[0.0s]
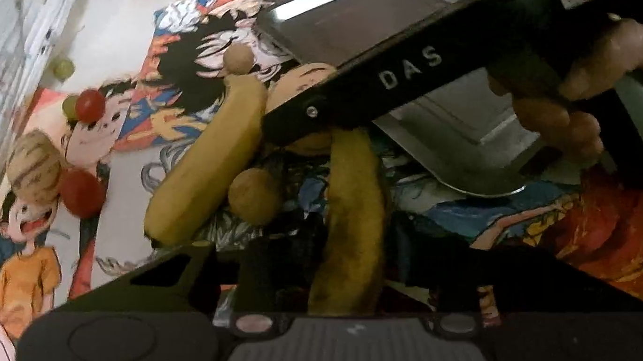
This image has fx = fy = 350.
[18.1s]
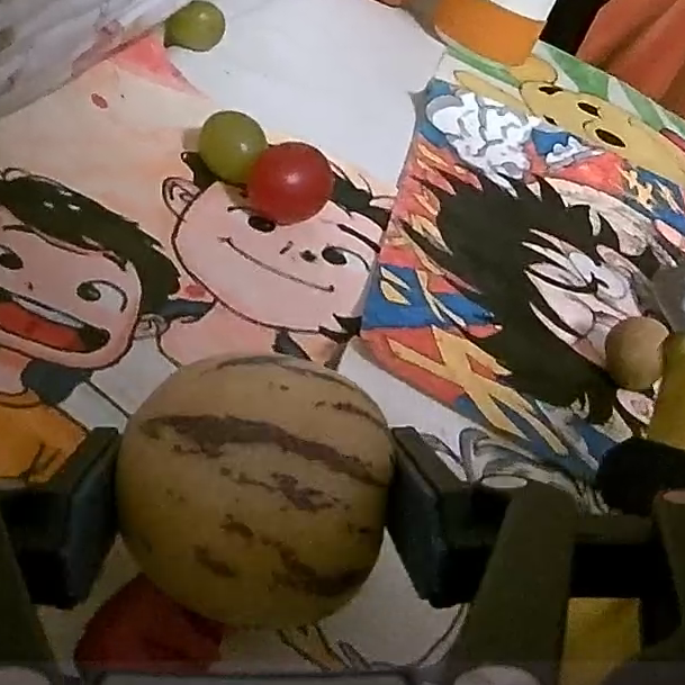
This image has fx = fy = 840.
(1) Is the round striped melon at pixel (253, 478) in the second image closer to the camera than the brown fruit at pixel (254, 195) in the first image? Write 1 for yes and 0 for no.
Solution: 1
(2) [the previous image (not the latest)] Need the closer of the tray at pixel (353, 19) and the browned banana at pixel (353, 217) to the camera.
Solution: The browned banana
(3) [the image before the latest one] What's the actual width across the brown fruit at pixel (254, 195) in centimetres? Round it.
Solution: 3 cm
